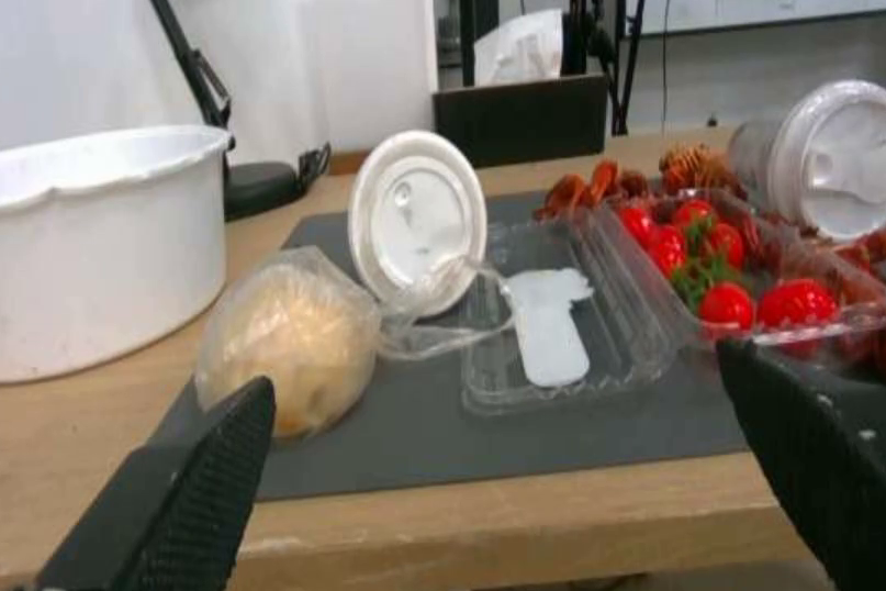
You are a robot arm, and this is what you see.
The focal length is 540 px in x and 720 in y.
The white lid near column 416, row 203 measures 87 mm across.
